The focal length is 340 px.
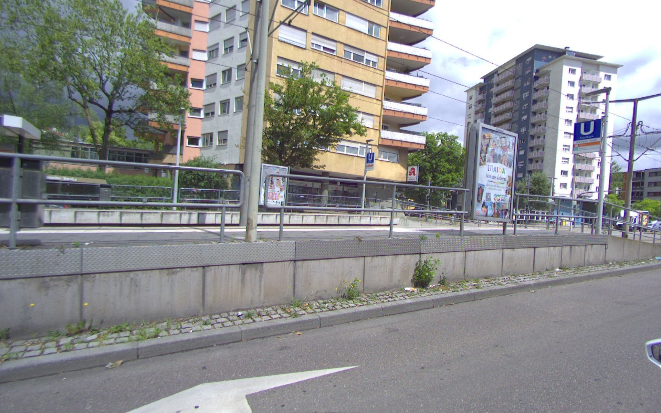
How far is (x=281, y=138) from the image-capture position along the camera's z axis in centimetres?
2359

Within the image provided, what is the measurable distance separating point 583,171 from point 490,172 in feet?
296

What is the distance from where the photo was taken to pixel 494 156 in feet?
23.4

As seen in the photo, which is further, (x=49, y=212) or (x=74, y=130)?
(x=74, y=130)

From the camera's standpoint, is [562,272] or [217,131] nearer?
[562,272]

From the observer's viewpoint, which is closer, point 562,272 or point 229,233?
point 229,233

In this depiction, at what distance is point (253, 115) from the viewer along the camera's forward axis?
4.40 m

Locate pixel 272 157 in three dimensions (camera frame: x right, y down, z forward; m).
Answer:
(-4.55, -3.68, 25.29)

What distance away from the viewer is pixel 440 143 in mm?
41433

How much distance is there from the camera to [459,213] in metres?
6.53

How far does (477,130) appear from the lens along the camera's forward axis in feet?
22.5

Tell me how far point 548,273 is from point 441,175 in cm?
3366

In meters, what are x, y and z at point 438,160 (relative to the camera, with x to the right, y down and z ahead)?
(12.78, -5.66, 41.19)

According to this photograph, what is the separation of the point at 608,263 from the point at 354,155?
24.1m

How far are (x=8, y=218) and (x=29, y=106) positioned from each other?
33.6 meters

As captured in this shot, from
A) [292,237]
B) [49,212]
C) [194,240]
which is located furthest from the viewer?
[49,212]

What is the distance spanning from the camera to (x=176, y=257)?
3896 mm

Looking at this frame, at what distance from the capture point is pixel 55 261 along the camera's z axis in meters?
3.37

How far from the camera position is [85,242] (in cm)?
380

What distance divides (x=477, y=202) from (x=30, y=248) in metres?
6.90

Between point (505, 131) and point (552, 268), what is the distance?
340cm

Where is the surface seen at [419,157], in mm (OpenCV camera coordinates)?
(10423, -5977, 40643)

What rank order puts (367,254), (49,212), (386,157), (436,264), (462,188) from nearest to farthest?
(367,254), (436,264), (462,188), (49,212), (386,157)
